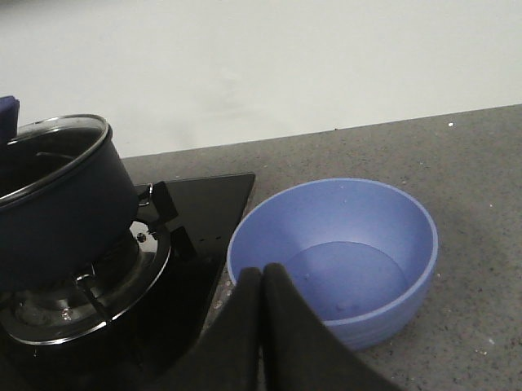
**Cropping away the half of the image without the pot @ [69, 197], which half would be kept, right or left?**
left

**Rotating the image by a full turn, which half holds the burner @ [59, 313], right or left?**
left

